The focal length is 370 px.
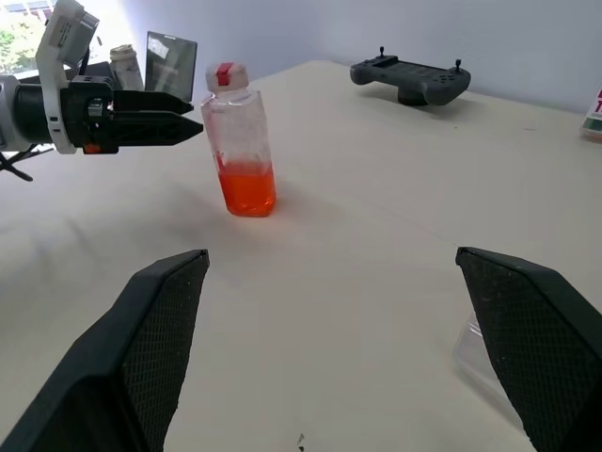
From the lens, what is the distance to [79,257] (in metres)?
0.390

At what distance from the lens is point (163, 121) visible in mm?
331

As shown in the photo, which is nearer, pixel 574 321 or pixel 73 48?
pixel 574 321

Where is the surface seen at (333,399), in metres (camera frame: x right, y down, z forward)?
(0.025, 0.114, 0.242)

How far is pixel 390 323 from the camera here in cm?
28.7

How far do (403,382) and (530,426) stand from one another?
0.189 metres

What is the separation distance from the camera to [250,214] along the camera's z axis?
1.372 ft

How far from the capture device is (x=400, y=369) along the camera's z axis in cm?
25.5

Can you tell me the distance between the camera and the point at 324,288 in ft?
1.058

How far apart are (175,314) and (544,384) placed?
0.073 m

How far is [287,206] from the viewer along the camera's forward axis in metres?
0.432

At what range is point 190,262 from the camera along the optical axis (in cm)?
8.9

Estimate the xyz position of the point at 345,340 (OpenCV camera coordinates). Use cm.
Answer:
(3.7, 8.6, 27.8)

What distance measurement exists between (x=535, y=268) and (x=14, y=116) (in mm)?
383

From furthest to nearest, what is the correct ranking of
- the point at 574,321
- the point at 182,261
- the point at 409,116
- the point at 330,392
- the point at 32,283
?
1. the point at 409,116
2. the point at 32,283
3. the point at 330,392
4. the point at 182,261
5. the point at 574,321

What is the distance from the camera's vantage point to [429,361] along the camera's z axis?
0.846ft

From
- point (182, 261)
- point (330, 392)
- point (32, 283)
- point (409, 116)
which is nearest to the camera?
point (182, 261)

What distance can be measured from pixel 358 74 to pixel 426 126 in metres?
0.178

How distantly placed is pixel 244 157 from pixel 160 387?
1.088 ft

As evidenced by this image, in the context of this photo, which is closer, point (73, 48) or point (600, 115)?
point (73, 48)

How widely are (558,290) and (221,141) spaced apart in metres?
0.337

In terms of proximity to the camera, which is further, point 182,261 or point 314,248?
point 314,248

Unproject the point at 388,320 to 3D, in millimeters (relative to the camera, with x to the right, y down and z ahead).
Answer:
(73, 73, 289)
